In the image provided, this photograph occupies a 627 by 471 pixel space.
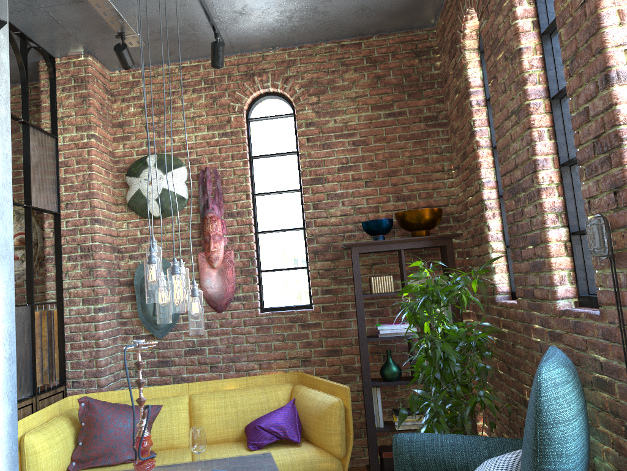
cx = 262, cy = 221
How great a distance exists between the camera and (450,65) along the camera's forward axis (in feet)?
12.6

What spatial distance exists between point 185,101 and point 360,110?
142 cm

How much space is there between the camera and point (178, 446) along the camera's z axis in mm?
3687

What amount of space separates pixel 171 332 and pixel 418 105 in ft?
8.55

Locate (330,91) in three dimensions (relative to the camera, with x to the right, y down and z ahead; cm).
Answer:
(54, -103, 428)

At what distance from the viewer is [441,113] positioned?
4144mm

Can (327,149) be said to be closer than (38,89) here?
Yes

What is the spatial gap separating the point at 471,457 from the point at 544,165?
1.33 m

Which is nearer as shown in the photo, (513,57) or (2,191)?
(513,57)

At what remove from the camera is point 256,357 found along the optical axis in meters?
4.13

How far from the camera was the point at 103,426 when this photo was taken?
339 cm

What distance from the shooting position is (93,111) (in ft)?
13.6

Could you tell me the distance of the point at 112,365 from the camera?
4.07 metres

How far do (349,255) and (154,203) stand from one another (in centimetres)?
158

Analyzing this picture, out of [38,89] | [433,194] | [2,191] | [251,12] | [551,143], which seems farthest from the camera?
[38,89]

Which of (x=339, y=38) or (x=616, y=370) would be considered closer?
(x=616, y=370)

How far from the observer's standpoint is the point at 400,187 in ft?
13.5

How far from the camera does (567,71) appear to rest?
205 cm

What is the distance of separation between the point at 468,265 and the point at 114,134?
9.75 feet

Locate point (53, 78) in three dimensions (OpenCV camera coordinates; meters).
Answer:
(-1.63, -1.11, 4.21)

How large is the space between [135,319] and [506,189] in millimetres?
2870

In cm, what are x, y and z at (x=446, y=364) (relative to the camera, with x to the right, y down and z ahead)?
(94, 73, 275)

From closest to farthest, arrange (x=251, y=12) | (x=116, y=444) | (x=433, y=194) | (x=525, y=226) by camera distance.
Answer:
1. (x=525, y=226)
2. (x=116, y=444)
3. (x=251, y=12)
4. (x=433, y=194)
